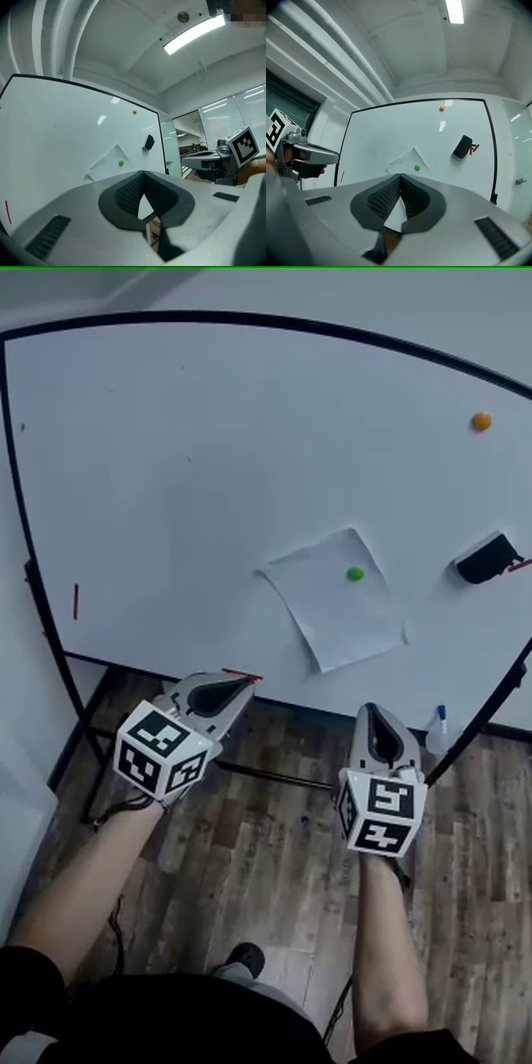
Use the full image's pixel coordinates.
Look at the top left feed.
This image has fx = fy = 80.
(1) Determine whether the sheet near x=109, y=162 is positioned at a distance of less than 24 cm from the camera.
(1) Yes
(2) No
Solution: (2) No
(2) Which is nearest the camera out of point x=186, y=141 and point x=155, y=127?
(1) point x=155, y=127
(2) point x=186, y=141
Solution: (1) point x=155, y=127
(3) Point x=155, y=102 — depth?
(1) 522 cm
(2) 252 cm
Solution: (2) 252 cm
